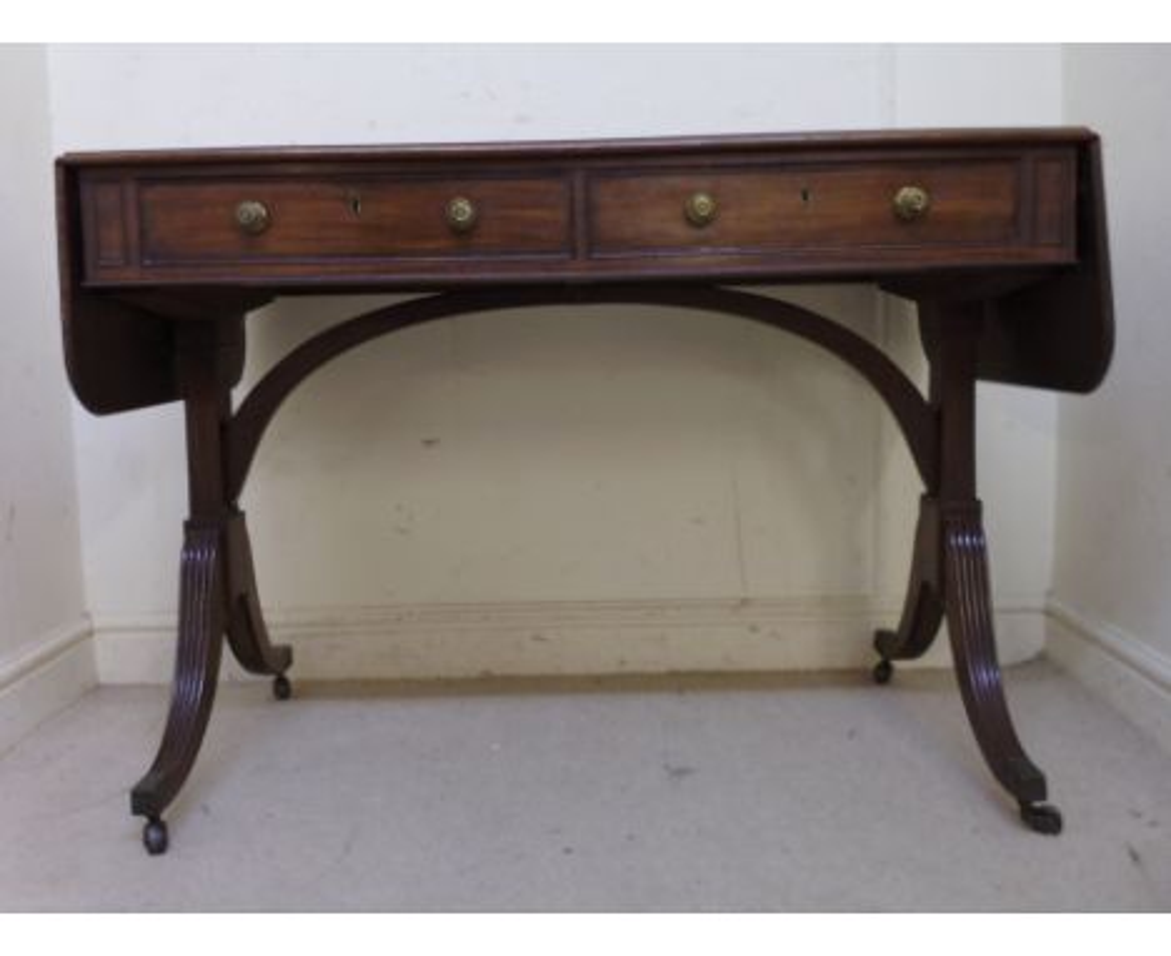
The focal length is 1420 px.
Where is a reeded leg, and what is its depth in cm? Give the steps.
Location: (964, 564)
Endpoints: (929, 304), (1034, 829)
Size in pixels = √((1034 − 929)² + (829 − 304)²) = 535 px
Real size ≈ 59.0 cm
Depth = focal length × real size / size in pixels = 1420 × 59.0 / 535 = 156.6 cm
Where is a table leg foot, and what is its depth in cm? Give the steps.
Location: (186, 679)
Endpoints: (153, 852), (216, 524)
Size in pixels = √((216 − 153)² + (852 − 524)²) = 334 px
Real size ≈ 35.8 cm
Depth = focal length × real size / size in pixels = 1420 × 35.8 / 334 = 152.2 cm
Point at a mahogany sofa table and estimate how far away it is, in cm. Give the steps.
Location: (591, 249)
Endpoints: (66, 331), (1109, 309)
Size in pixels = √((1109 − 66)² + (331 − 309)²) = 1043 px
Real size ≈ 101.1 cm
Depth = focal length × real size / size in pixels = 1420 × 101.1 / 1043 = 137.6 cm
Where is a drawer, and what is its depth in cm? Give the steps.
Location: (814, 208)
Endpoints: (594, 213), (1069, 178)
Size in pixels = √((1069 − 594)² + (213 − 178)²) = 476 px
Real size ≈ 45.9 cm
Depth = focal length × real size / size in pixels = 1420 × 45.9 / 476 = 136.9 cm
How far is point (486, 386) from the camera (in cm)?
185.2
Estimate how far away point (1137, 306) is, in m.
1.671
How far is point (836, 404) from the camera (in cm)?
184.9
